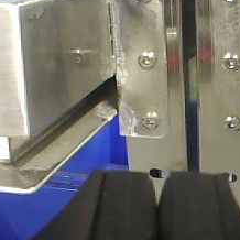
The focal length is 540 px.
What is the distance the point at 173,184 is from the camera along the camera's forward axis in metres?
0.10

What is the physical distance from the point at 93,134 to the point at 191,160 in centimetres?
9.6

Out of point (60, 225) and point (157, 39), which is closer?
point (60, 225)

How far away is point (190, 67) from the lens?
0.38 metres

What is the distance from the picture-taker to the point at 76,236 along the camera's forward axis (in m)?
0.09

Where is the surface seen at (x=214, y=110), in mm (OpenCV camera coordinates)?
(68, -7, 388)

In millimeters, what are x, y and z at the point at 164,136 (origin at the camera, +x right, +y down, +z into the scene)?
(34, 12, 408)

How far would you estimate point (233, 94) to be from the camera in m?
0.38

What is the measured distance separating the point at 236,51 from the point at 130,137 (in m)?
0.11

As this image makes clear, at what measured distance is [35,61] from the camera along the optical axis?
273 mm

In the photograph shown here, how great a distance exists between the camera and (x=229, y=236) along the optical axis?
0.09 m

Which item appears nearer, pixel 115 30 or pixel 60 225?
pixel 60 225

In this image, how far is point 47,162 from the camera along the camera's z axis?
11.96 inches

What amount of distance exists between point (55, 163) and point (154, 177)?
0.13 metres

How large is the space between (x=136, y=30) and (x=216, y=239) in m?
0.30

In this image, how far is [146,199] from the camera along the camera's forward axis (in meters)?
0.10

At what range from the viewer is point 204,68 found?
0.38 m

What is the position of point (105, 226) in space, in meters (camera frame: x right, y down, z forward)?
(-0.002, 0.018, 0.092)

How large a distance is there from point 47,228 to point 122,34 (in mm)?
300

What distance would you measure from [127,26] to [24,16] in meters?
0.13
